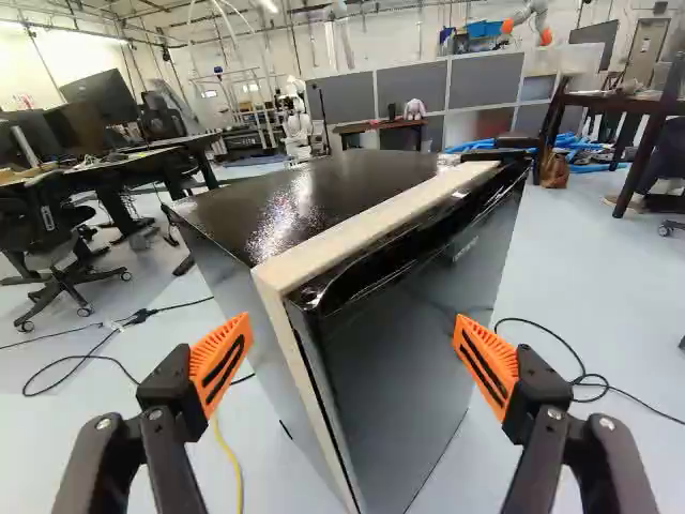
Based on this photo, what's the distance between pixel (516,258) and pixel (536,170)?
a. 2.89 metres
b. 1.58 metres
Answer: b.
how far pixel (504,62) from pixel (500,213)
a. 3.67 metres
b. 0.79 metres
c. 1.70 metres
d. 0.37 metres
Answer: a.
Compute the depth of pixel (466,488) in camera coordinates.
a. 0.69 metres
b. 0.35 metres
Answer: a.
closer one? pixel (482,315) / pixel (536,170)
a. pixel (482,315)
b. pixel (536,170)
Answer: a.
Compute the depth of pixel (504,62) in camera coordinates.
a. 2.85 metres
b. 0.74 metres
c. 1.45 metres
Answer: a.
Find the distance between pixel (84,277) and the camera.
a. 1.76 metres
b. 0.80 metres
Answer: a.
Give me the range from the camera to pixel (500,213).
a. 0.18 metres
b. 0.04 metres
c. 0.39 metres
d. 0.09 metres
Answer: c.
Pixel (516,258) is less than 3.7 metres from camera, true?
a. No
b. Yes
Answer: b.
